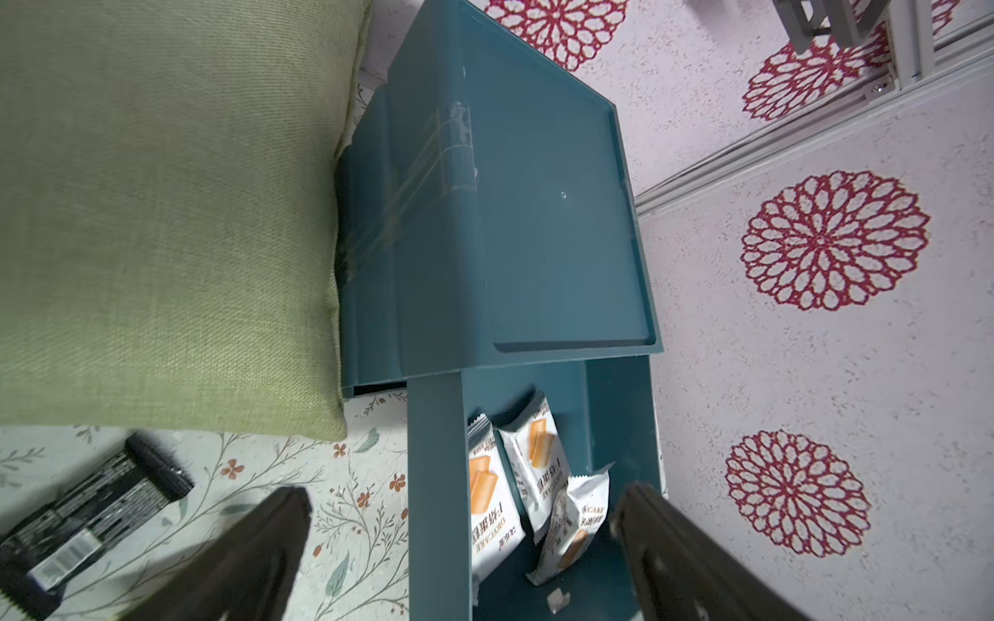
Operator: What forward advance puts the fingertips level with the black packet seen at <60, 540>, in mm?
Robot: 63 mm.
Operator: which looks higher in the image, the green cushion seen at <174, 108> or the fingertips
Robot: The green cushion seen at <174, 108>.
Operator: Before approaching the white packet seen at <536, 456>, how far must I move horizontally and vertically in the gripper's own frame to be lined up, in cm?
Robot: Right by 4.5 cm and down by 11.0 cm.
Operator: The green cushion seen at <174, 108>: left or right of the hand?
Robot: Left.
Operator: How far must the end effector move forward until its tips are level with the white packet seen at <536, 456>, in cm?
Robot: 11.2 cm.
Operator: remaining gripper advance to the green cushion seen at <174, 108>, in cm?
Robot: 14.9 cm.
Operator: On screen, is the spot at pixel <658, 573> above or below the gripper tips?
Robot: Below.
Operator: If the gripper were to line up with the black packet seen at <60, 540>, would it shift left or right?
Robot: Left.
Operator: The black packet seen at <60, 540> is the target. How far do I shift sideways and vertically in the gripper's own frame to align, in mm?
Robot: Left by 246 mm and down by 121 mm.
